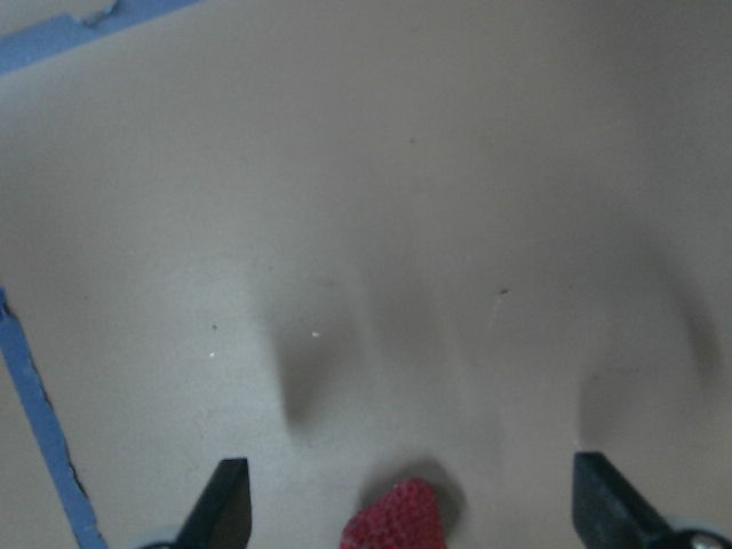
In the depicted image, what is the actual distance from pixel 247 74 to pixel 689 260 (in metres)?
0.137

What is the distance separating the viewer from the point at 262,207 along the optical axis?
157 mm

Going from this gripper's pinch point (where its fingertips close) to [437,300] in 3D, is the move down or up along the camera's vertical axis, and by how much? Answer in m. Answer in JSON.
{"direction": "up", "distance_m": 0.051}

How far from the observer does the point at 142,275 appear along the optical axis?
0.163m

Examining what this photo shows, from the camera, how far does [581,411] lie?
0.523 feet

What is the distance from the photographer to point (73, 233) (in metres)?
0.163

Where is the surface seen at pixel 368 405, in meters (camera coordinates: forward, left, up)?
(0.164, 0.000, -0.040)

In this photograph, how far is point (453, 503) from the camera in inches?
6.58

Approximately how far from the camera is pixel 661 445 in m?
0.159

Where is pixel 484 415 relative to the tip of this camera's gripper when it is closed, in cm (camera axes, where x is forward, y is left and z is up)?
(0.1, -2.3, 1.5)

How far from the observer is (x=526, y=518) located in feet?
0.544

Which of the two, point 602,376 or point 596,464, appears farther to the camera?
point 602,376

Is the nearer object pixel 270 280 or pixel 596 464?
pixel 596 464

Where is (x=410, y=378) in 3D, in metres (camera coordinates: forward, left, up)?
(0.162, -0.013, -0.031)

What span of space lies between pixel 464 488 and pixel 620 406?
5.3cm

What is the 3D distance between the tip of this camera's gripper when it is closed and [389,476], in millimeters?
10

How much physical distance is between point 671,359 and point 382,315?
0.086m

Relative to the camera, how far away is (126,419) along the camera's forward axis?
17.0 centimetres

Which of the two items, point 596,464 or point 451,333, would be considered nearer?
point 596,464

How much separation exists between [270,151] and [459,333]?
0.077 meters

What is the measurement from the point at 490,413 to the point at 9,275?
15.5cm

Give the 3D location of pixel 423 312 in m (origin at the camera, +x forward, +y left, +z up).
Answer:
(0.159, -0.017, -0.011)

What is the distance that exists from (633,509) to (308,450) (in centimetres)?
9.3

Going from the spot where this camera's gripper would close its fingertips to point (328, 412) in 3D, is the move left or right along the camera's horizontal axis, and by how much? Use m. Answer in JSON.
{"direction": "left", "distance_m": 0.024}

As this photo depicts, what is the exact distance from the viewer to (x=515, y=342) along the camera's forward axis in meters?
0.158
